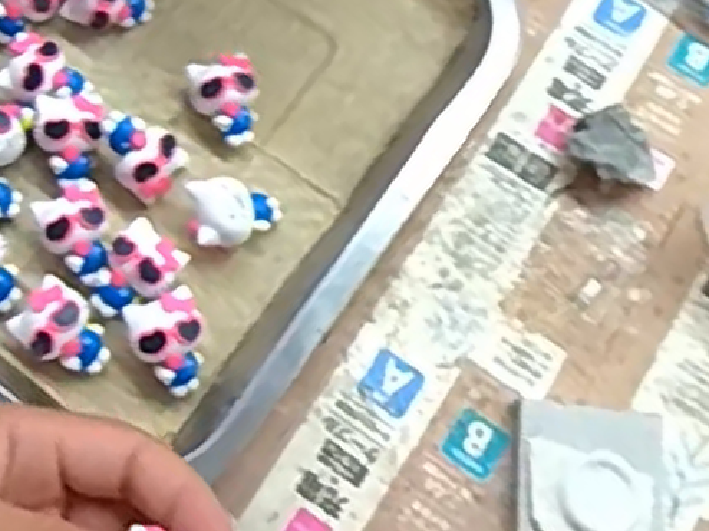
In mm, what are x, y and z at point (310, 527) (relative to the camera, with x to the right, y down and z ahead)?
(-17, 90, 366)

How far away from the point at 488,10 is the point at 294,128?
9.2 cm

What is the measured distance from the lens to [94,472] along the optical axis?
0.962 feet

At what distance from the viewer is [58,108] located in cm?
36.9

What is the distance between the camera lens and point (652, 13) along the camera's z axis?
445mm

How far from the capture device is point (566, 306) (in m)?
0.41

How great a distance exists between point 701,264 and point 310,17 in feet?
0.59

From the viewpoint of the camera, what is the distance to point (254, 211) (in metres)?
0.37

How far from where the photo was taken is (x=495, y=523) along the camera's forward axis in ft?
1.25

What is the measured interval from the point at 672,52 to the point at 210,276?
218mm

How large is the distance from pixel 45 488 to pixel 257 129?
0.16 m

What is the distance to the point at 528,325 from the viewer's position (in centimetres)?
40.1

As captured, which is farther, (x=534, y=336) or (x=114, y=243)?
(x=534, y=336)

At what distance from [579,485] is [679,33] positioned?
196 millimetres

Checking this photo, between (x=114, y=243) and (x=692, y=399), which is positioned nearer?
(x=114, y=243)

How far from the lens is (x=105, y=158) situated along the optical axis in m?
0.38

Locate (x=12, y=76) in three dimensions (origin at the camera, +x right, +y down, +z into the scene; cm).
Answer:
(-13.0, -7.1, 36.8)

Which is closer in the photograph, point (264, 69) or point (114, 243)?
point (114, 243)

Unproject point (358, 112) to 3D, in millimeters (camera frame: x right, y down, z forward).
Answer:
(1, -61, 405)

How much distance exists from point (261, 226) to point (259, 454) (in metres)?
0.08

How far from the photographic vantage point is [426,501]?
1.237ft
